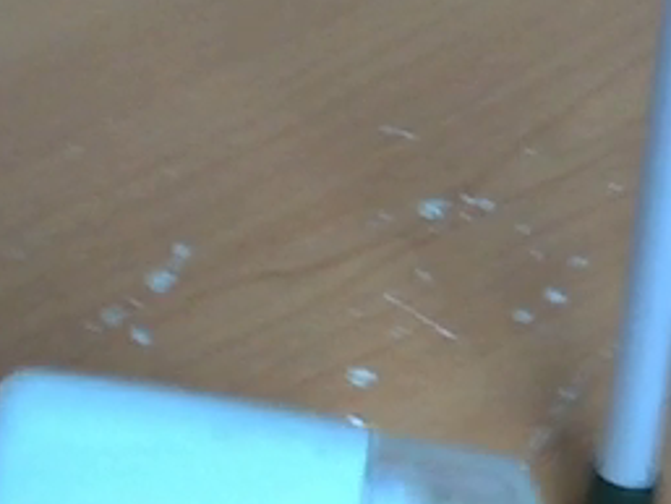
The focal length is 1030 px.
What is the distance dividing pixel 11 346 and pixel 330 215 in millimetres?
94

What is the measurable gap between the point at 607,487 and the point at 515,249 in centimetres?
7.7

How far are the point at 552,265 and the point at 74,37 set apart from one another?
153mm

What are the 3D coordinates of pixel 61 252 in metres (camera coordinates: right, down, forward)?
(-0.073, 0.000, 0.270)

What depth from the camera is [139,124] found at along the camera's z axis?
0.289 meters

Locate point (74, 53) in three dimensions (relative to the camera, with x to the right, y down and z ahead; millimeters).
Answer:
(-74, -56, 293)

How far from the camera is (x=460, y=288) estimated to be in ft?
0.959

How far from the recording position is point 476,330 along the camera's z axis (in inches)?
11.36

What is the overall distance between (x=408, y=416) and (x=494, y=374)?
1.12 inches

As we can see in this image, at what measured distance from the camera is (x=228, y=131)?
294 millimetres

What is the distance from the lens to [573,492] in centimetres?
27.7

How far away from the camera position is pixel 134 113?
11.42 inches

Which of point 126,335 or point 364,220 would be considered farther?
point 364,220

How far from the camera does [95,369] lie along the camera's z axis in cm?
26.1

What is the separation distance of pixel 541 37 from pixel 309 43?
0.250 ft

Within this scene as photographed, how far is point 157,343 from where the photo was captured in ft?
0.876

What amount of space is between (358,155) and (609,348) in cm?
9.2

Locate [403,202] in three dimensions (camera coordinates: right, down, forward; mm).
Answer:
(19, -14, 298)

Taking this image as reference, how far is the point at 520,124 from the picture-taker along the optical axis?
1.041ft
